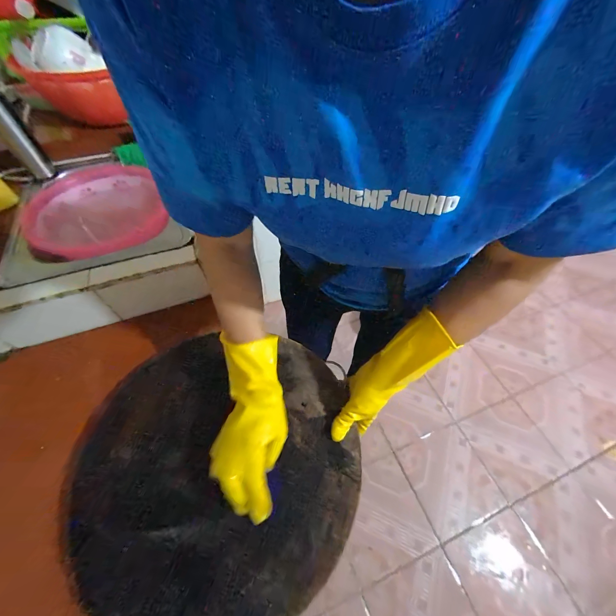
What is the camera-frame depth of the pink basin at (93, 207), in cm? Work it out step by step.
Edge pixels: (21, 234), (157, 191)
Actual size across the line of sight ≈ 36.1 cm
Size in pixels = sqrt((157 - 21)^2 + (234 - 191)^2) = 143 px
Focal length ≈ 280 px
Distance = focal length * actual size / size in pixels = 280 * 36.1 / 143 = 70.7 cm
